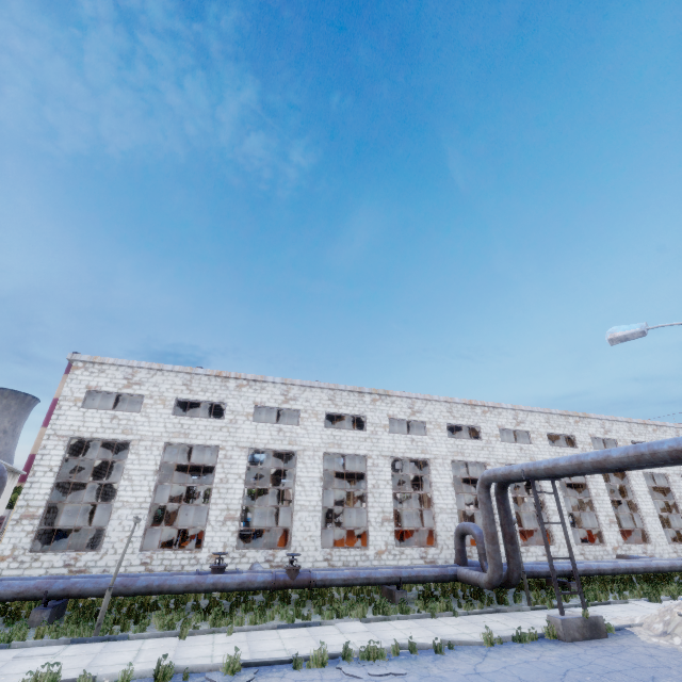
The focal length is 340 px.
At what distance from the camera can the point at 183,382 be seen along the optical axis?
20.4 m

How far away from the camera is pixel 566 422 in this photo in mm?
27938

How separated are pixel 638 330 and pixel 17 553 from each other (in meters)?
24.8

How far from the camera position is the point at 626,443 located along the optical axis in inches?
1136

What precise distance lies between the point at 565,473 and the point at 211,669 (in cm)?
1197

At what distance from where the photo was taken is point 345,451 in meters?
21.5

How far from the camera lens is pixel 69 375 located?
1880cm

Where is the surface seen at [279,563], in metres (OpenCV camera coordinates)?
(-3.22, 11.67, 17.91)

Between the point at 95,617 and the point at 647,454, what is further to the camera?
the point at 95,617

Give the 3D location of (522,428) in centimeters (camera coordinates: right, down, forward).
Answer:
(1404, 679, 2634)

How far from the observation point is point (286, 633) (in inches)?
438

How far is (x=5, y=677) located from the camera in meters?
7.96

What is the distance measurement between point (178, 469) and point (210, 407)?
947 centimetres

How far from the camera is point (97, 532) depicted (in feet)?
85.3

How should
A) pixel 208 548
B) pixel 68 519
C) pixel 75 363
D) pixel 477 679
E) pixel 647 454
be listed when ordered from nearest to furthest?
1. pixel 477 679
2. pixel 647 454
3. pixel 208 548
4. pixel 75 363
5. pixel 68 519

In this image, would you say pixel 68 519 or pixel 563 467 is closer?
pixel 563 467

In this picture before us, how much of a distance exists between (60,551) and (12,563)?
168 centimetres

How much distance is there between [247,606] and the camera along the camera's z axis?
13430 millimetres

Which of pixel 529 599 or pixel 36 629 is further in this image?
pixel 529 599

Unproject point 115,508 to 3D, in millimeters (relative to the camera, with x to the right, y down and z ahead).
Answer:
(-11153, 8306, 16875)

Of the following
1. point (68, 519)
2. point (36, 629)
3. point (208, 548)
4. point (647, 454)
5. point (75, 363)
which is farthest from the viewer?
point (68, 519)

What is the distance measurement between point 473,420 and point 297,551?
15.1 metres

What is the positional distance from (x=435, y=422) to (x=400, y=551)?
8.49 metres
